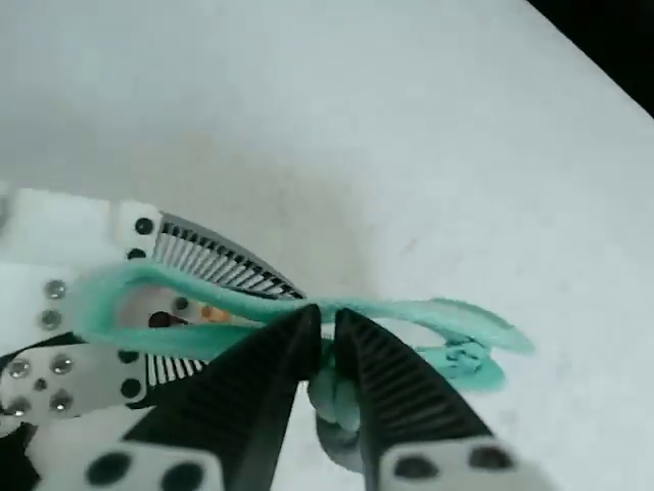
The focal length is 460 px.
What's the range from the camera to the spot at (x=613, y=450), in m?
0.328 meters.

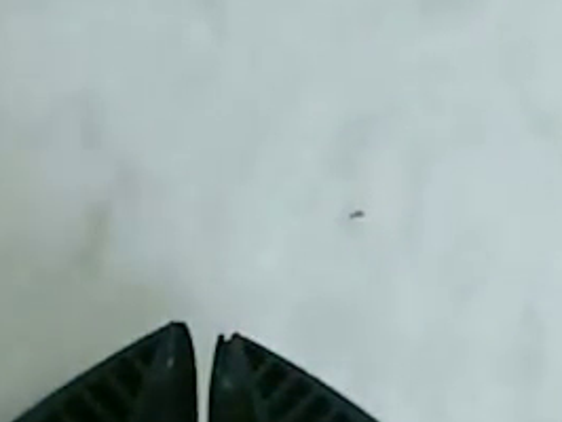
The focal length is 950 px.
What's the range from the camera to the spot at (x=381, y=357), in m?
0.145 meters.

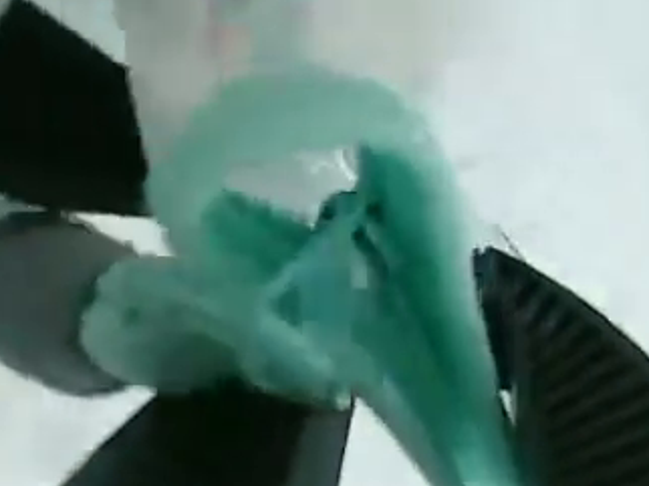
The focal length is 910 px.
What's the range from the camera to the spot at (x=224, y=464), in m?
0.098 meters.

